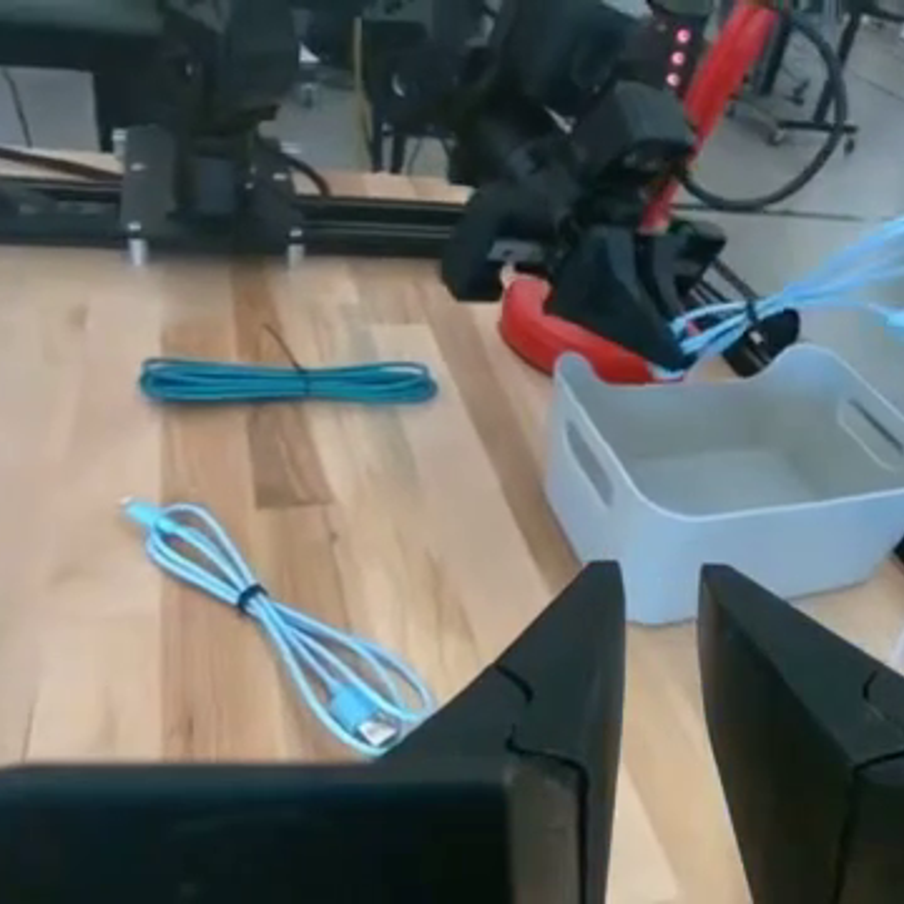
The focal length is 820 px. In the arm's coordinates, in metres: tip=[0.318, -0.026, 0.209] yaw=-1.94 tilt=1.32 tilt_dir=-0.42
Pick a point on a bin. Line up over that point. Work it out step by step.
Bin: pixel (747, 478)
Going straight down, the gripper lands: below the image
Error right in the image ≈ 0.143 m
Error up in the image ≈ 0.343 m
Image right, in the arm's axes = (cos(yaw), sin(yaw)) = (cos(-1.94), sin(-1.94)) = (-0.361, -0.933)
Image up, in the arm's axes = (-sin(yaw), cos(yaw)) = (0.933, -0.361)
Move = error right * image right + error up * image up = 0.143 * (-0.361, -0.933) + 0.343 * (0.933, -0.361) = (0.268, -0.257) m
Target = tip + move = (0.318, -0.026) + (0.268, -0.257) = (0.586, -0.283) m
Length of the move = sqrt(0.268^2 + (-0.257)^2) = 0.371 m
Lined up to begin with (within 0.02 m)? 0.371 >= 0.02, so no
